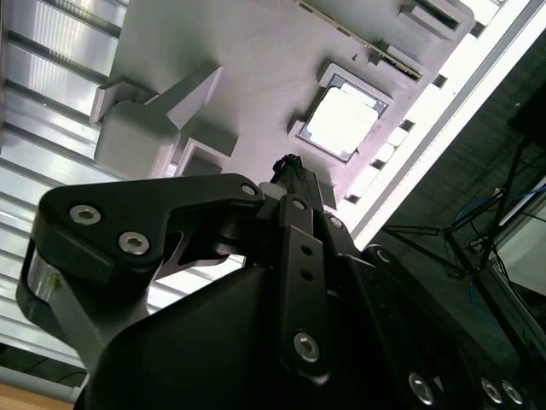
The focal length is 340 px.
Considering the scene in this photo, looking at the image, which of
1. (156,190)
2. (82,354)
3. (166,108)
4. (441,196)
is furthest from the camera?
(441,196)

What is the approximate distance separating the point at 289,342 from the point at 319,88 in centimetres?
22.8

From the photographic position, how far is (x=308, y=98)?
263mm

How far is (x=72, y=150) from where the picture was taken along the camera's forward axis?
12.00 inches

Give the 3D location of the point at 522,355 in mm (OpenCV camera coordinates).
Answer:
(595, 364, 793)

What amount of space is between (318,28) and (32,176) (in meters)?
0.292

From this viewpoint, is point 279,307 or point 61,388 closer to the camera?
point 279,307

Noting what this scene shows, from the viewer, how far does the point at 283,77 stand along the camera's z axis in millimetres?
256

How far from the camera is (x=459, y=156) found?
1.162 meters

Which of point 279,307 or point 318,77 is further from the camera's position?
point 318,77

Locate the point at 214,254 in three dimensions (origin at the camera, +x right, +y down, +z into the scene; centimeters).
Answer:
(-1.9, 1.7, 11.1)

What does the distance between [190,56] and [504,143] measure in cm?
122.3

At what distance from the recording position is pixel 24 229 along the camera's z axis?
13.90 inches

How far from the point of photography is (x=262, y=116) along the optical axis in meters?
0.272

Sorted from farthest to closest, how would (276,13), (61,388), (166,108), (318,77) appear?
(61,388) → (318,77) → (276,13) → (166,108)

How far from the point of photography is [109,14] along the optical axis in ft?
0.806

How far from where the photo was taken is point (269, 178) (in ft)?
0.991

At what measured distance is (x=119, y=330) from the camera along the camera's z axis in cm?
6.7

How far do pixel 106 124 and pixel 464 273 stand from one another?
1094mm

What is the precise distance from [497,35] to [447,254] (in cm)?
110.7

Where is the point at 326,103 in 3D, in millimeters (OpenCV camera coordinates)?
(40, -72, 249)

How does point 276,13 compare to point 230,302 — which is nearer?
point 230,302
